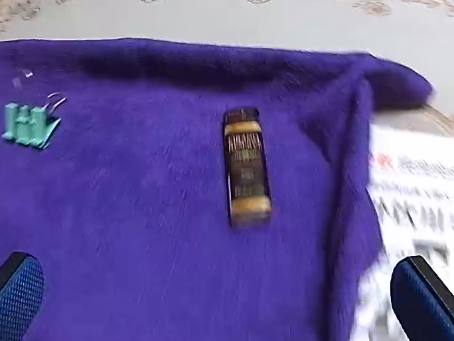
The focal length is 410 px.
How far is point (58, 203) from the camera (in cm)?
24.5
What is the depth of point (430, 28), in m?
0.32
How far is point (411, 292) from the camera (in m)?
0.09
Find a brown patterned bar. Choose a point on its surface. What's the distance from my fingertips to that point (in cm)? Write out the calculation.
Where the fingertips would meet: at (220, 253), depth ≈ 12.9 cm
Brown patterned bar: at (247, 165), depth ≈ 23.4 cm
Forward = object depth - fingertip depth = 23.4 - 12.9 = 10.5 cm
Right of the fingertips ≈ 1.6 cm
Down from the fingertips ≈ -2.2 cm
Straight-line distance = √(forward² + right² + down²) = √(10.5² + 1.6² + (-2.2)²) = 10.8 cm
